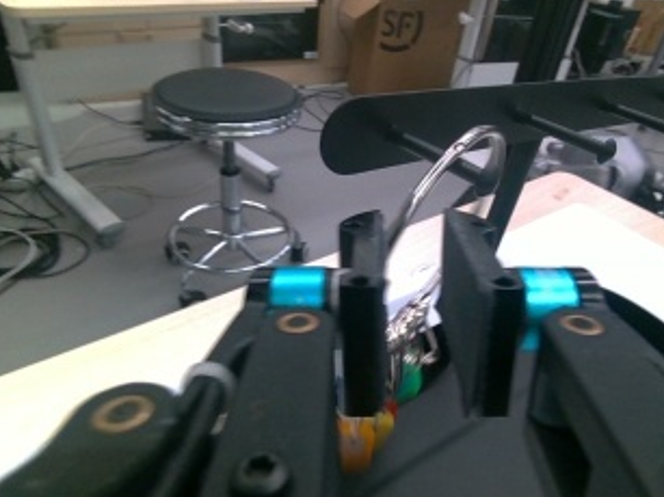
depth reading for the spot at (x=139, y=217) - 1.5 m
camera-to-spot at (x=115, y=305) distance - 1.2 m
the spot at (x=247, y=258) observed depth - 1.3 m
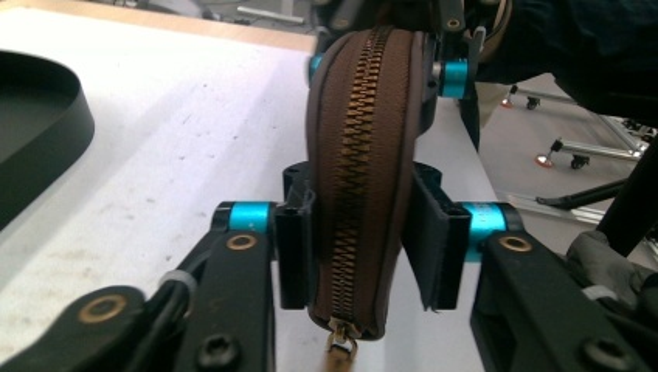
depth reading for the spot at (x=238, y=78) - 0.3 m
